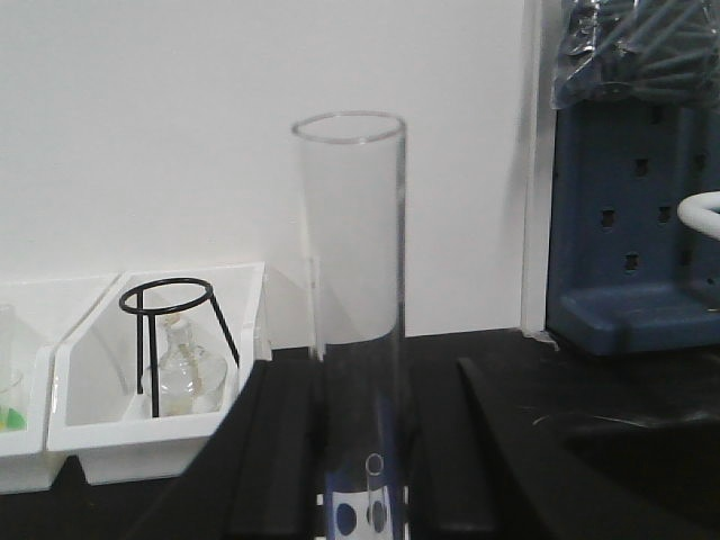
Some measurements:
Q: Please report the distance between the lens and the spot at <541, 98>. (in cm)
A: 60.5 centimetres.
Q: Tell me the distance from the viewpoint to the spot at <550, 252>. (in cm)
A: 65.5 centimetres.
Q: What distance separates the spot at <541, 98> from the spot at <593, 52> in cm?
A: 9.3 centimetres.
Q: Given the spot at <450, 218> and the spot at <593, 52>, return the one closer to the camera.
A: The spot at <593, 52>.
Q: How far away does the spot at <704, 75> sit from the point where this was shot in cm?
A: 53.4 centimetres.
